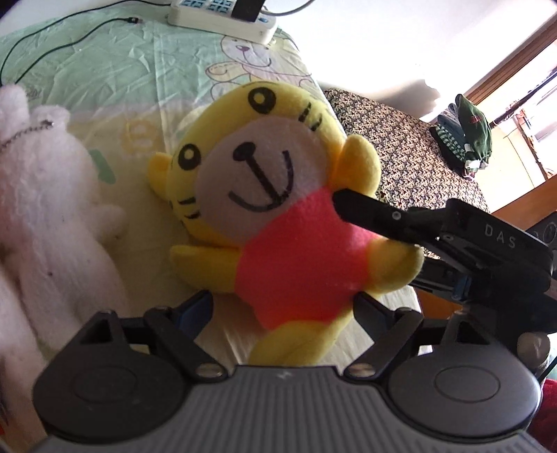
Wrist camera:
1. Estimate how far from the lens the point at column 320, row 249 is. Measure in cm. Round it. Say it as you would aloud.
Thirteen centimetres
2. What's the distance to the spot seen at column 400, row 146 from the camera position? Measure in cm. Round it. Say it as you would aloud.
Sixty-two centimetres
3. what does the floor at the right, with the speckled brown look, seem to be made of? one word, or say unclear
unclear
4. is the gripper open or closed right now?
it's open, with a clear gap between its two black fingers.
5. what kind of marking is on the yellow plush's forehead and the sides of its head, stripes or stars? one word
stripes
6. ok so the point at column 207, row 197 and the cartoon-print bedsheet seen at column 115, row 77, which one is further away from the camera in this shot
The cartoon-print bedsheet seen at column 115, row 77
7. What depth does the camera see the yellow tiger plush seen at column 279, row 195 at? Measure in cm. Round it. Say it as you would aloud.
Thirteen centimetres
